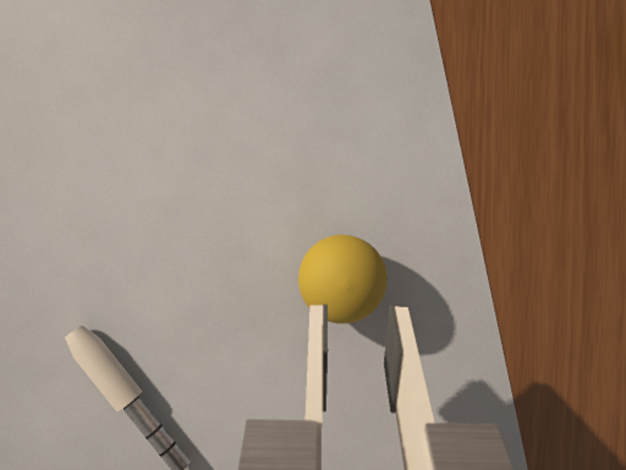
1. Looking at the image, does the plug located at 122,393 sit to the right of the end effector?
no
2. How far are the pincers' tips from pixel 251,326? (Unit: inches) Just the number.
2
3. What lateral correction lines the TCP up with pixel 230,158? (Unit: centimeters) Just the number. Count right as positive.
-4
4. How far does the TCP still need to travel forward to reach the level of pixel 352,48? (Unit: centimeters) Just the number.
8
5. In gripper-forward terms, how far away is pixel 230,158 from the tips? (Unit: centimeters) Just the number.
6
